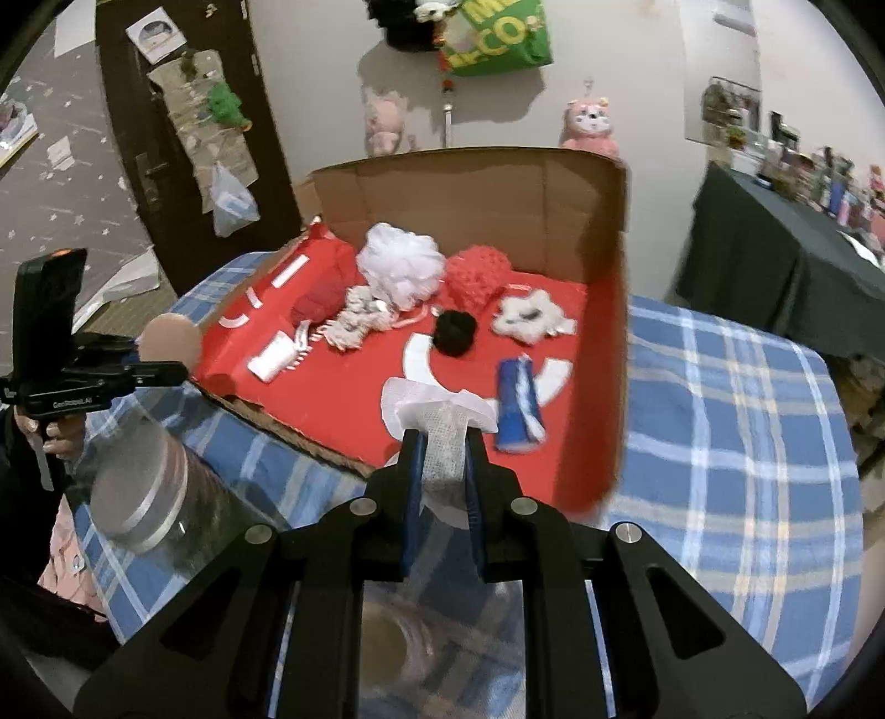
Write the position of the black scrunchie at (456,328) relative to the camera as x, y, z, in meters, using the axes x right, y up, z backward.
(0.013, 0.019, -0.266)
